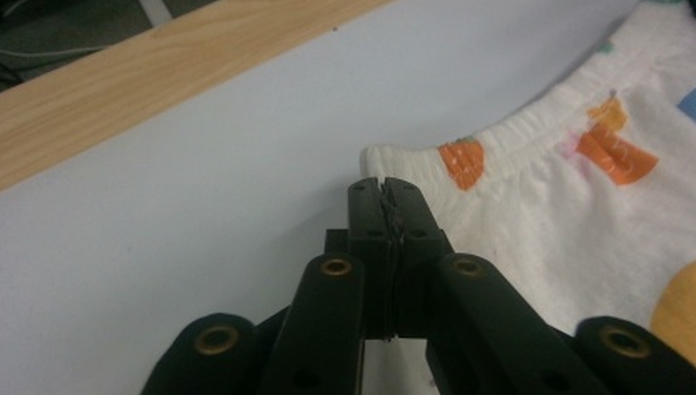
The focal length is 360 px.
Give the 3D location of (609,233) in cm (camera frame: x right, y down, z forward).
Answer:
(8.7, 1.2, 12.0)

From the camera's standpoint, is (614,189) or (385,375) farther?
(614,189)

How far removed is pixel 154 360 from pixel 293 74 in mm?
133

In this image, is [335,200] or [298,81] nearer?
[335,200]

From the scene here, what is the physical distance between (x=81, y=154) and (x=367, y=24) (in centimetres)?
15.3

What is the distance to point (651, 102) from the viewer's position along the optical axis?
150 millimetres

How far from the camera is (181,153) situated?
0.158 m

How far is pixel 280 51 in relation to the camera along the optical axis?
0.210 m

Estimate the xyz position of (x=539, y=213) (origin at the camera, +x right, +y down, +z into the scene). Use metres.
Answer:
(0.068, 0.006, 0.129)

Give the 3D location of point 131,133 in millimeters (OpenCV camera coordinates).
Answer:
(-100, -30, 166)

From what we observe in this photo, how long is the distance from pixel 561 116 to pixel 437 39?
7.2cm

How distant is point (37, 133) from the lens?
0.607 feet

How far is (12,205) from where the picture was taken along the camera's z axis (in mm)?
149

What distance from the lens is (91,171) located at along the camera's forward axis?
0.156 m

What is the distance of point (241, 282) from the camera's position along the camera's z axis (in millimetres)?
128

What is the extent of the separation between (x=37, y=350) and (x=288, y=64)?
15.2cm

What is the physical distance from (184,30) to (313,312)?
0.748 ft

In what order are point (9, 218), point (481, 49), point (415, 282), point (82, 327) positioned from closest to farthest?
point (415, 282)
point (82, 327)
point (9, 218)
point (481, 49)

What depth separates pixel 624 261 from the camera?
0.113 meters

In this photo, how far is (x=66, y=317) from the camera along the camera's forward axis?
125 mm

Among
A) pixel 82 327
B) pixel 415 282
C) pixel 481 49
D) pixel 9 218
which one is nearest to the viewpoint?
pixel 415 282

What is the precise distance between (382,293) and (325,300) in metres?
0.021

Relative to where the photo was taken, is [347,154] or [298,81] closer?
[347,154]
